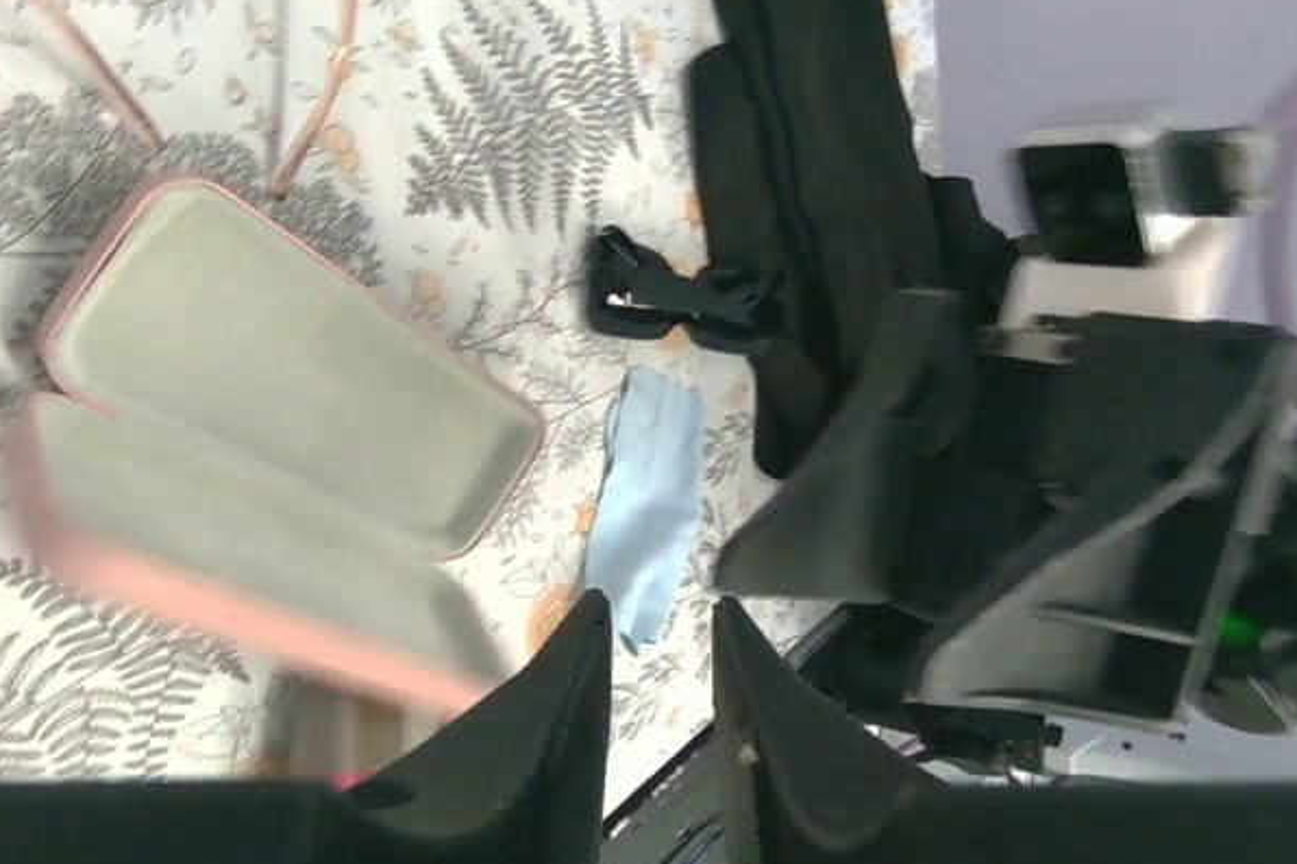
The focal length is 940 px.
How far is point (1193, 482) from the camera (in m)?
0.213
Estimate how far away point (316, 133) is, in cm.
29.5
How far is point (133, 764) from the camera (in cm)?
28.1
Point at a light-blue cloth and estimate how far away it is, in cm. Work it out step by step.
Location: (643, 534)
Opposite edges: (625, 644), (669, 380)
Apparent span = √((669 - 625)² + (644 - 380)²) = 268 px
True span ≈ 13.5 cm
Distance from the camera = focal length × true span / apparent span = 940 × 13.5 / 268 = 47.4 cm
